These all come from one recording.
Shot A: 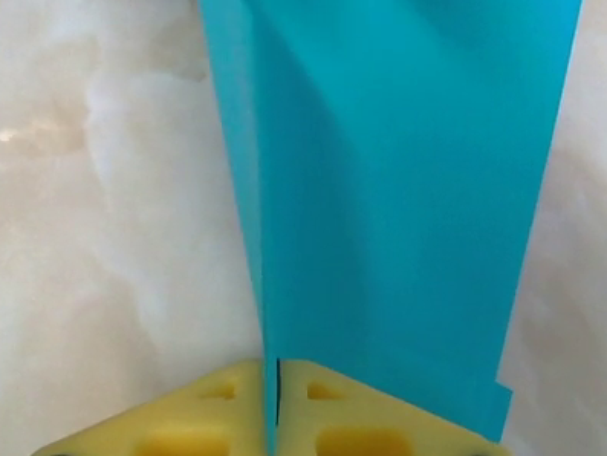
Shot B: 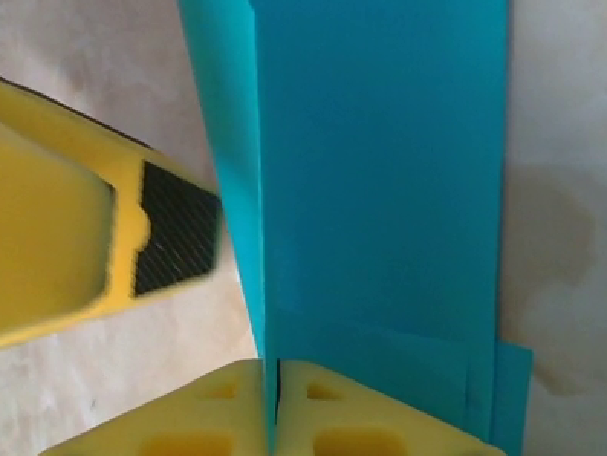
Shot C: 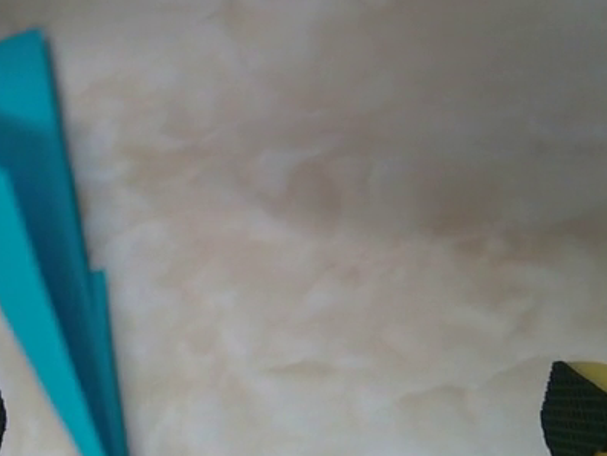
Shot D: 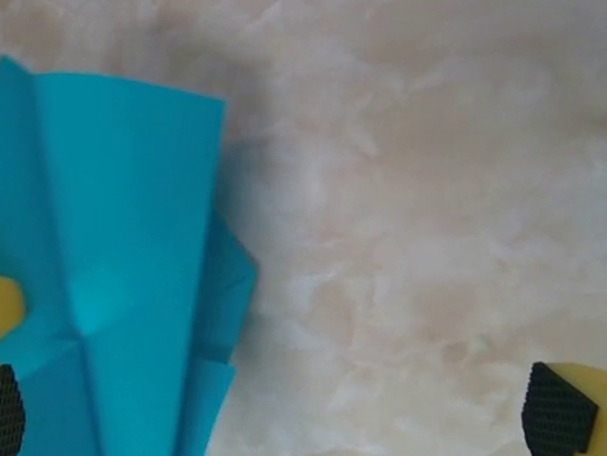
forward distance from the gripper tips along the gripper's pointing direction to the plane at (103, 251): 10.9 cm.
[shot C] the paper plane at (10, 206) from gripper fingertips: 16.5 cm.
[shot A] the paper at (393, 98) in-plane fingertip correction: Right 2.4 cm, then up 3.3 cm.
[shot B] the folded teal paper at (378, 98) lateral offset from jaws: Right 1.8 cm.
